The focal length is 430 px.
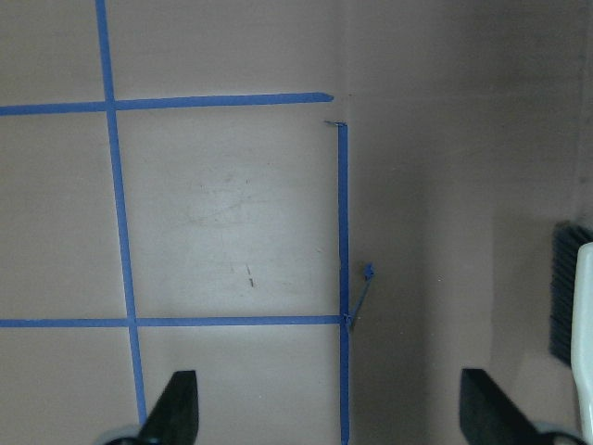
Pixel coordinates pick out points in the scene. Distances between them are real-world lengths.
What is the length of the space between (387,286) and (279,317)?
0.125 meters

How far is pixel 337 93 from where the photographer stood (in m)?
0.436

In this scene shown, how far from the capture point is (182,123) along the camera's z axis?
0.448 metres

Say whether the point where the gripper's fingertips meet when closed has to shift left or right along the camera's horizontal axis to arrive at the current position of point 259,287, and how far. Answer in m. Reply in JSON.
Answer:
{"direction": "left", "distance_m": 0.056}

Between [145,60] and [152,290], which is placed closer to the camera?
[145,60]

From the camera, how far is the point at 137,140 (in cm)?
45.3

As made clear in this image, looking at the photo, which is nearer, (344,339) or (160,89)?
(160,89)

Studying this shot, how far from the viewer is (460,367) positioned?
1.580 feet

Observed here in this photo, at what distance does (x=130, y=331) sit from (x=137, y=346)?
0.019 m

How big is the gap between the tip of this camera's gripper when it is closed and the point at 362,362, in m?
0.345

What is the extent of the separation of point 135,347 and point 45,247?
0.149 m

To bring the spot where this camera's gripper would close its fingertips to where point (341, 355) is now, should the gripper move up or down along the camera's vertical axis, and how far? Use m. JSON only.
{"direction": "down", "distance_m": 0.091}

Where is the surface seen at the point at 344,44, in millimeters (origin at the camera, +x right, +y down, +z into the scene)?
(45, -178, 428)

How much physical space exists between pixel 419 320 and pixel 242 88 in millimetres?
312

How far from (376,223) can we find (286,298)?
0.128 m

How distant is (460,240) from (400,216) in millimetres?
69

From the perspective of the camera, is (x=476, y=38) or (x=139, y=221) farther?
(x=139, y=221)

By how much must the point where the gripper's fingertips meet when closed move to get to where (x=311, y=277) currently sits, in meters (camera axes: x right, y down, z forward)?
(0.002, 0.001, 0.311)

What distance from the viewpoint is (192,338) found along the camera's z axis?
0.489 meters

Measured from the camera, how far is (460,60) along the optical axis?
42.5 cm

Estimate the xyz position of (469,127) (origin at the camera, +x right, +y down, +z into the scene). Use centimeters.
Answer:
(17.3, -9.8, 43.6)

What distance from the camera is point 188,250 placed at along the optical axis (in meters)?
0.471

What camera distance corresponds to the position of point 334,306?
18.72 inches

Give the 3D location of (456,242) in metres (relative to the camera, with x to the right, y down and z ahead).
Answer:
(0.167, 0.019, 0.457)

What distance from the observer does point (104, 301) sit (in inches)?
19.13
